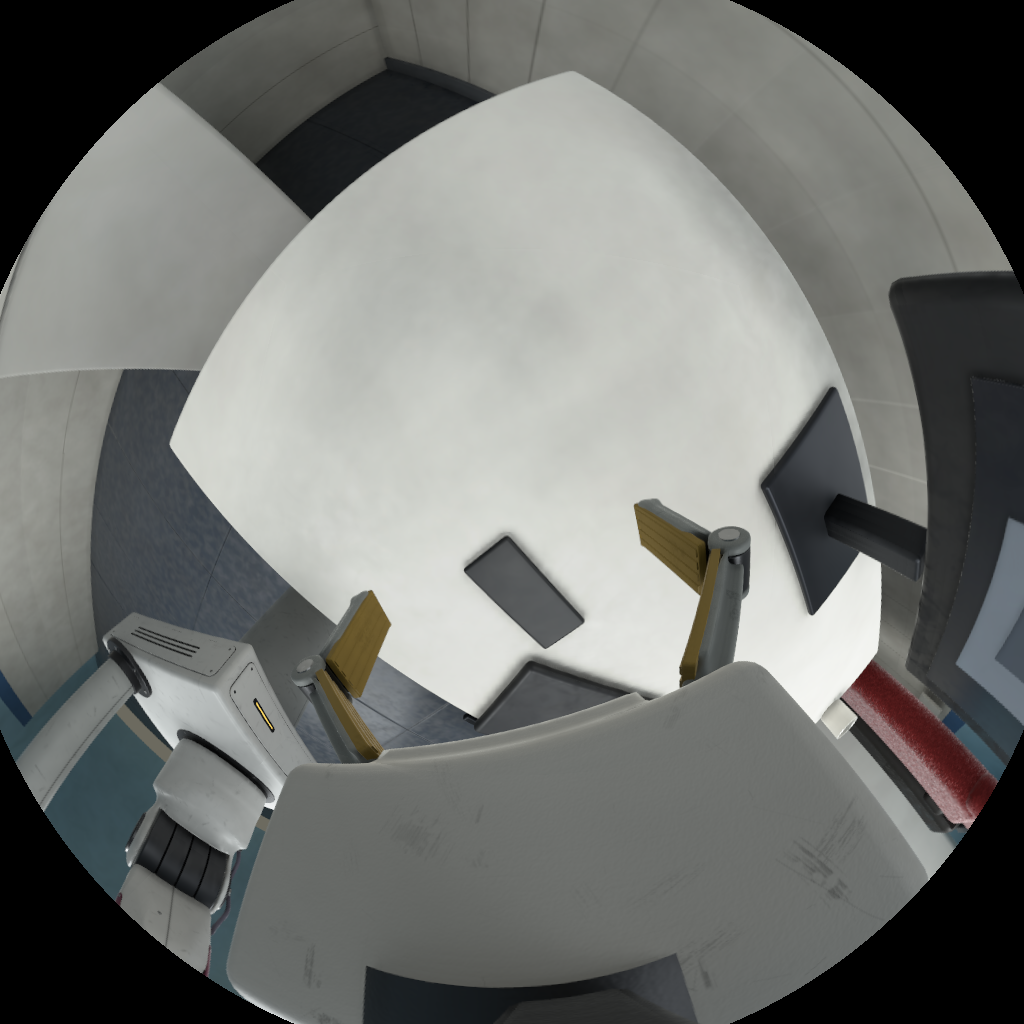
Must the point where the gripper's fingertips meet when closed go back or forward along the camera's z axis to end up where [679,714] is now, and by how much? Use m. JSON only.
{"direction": "back", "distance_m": 0.131}

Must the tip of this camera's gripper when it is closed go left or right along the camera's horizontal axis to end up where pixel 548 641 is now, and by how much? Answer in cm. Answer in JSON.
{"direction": "right", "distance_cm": 4.2}

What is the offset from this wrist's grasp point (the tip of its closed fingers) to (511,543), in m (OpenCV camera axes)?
(0.003, -0.001, 0.129)

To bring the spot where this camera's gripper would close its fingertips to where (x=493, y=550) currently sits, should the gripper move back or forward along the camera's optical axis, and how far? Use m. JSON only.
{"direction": "forward", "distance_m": 0.130}

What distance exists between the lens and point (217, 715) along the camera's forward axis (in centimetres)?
20.0

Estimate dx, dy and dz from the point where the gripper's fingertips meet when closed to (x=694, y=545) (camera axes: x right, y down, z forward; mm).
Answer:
(71, -17, -58)

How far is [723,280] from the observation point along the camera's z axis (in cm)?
24.2

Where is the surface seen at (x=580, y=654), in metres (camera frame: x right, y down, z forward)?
(0.078, 0.162, 0.353)

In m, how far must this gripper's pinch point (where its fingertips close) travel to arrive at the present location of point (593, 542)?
0.164

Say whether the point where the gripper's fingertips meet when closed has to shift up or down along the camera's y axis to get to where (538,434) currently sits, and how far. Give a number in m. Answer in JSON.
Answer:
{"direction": "up", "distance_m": 0.096}

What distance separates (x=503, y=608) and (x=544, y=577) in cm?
5.1

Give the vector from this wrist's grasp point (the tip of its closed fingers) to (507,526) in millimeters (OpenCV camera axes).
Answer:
(-1, -16, 132)

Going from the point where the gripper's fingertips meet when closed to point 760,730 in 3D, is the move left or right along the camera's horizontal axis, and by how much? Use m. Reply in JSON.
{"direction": "right", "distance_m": 0.037}

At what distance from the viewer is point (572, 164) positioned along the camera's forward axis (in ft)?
0.655

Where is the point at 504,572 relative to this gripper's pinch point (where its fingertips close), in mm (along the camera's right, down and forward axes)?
(-4, 26, 137)

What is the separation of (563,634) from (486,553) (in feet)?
0.404

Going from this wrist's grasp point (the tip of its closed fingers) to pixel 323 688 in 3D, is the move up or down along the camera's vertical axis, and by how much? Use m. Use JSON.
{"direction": "down", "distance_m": 0.033}

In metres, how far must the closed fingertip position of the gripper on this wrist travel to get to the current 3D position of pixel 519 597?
0.155

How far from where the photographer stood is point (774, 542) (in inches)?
13.18
